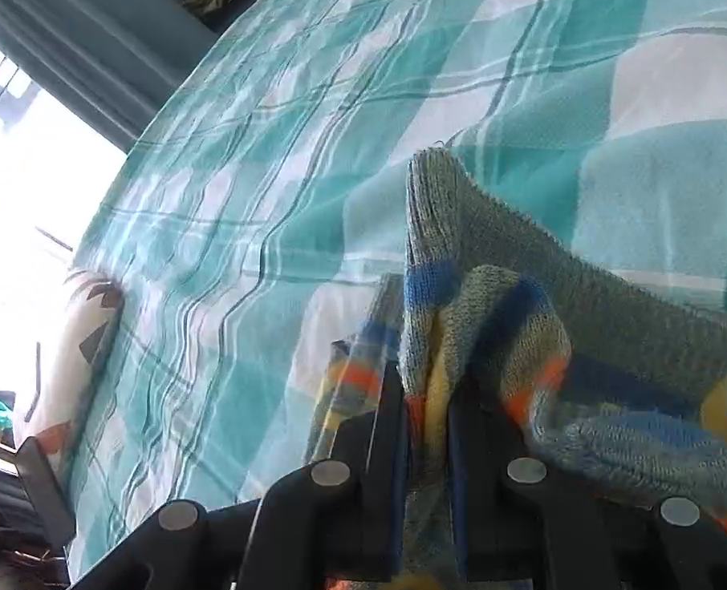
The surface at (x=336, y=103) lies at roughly 46.9 centimetres from the camera.
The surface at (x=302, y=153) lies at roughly 46.4 centimetres from the camera.
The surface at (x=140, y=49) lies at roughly 162.6 centimetres from the camera.
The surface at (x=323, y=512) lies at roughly 7.2 centimetres from the camera.
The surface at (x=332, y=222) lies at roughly 35.8 centimetres from the camera.
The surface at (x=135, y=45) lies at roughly 161.0 centimetres from the camera.
